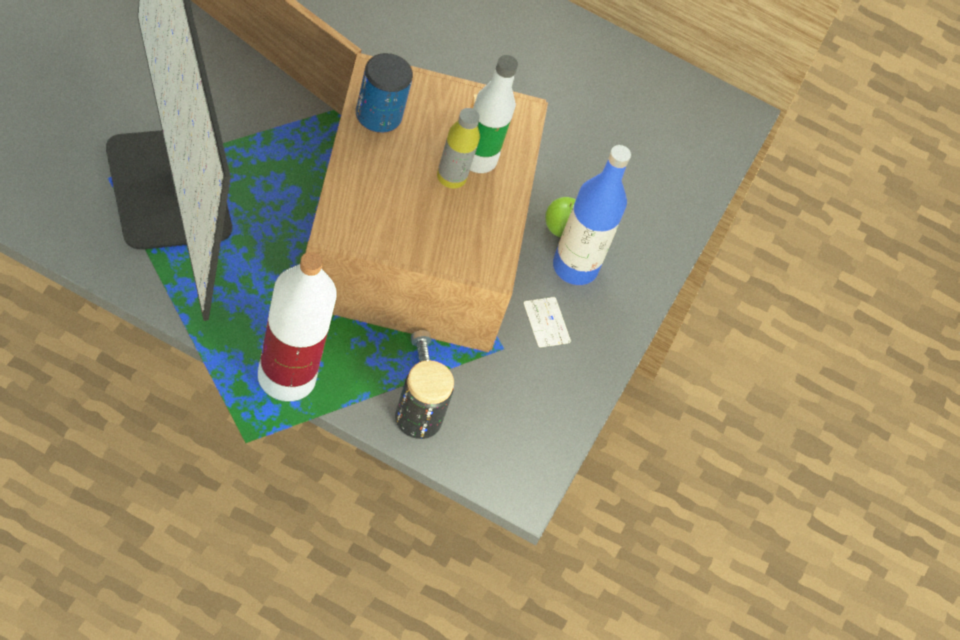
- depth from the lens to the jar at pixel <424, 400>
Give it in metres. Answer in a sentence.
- Relative to the camera, the jar at pixel <424, 400> sits at a depth of 3.11 metres.
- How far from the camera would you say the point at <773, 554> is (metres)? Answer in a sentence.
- As far as I can tell, the point at <773, 554> is 4.28 metres from the camera.
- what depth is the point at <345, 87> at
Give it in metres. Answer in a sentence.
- From the viewpoint of this photo, the point at <345, 87> is 3.45 metres away.
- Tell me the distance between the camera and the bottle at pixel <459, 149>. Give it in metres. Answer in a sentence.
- In this image, the depth of the bottle at pixel <459, 149> is roughly 3.19 metres.
